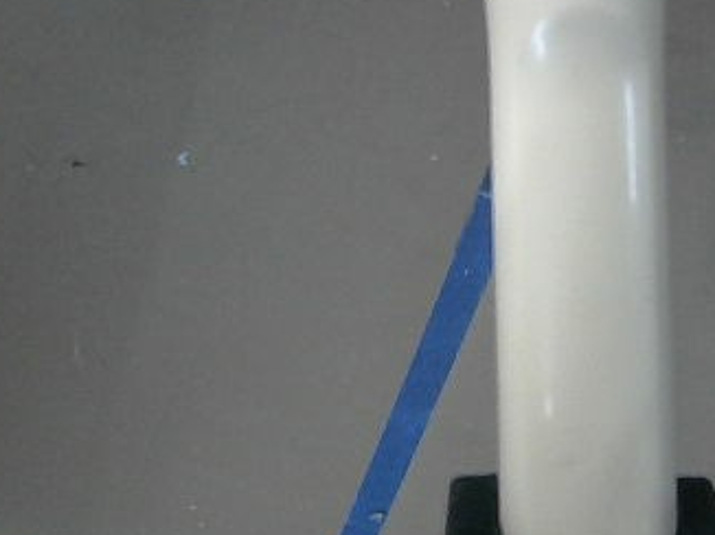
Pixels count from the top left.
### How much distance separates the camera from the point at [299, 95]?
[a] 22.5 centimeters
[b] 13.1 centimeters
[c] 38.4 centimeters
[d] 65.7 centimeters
a

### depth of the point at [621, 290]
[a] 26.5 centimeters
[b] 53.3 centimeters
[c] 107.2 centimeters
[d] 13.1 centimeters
d

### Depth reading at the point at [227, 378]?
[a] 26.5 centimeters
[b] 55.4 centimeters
a

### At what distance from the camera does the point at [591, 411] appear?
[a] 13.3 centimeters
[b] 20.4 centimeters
a

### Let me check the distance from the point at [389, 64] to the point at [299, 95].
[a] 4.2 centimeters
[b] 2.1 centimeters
b

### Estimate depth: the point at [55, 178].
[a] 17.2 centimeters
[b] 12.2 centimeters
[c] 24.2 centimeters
c

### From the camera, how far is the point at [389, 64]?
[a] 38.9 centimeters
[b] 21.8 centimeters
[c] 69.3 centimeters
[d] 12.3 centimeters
b

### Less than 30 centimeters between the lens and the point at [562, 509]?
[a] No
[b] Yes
b

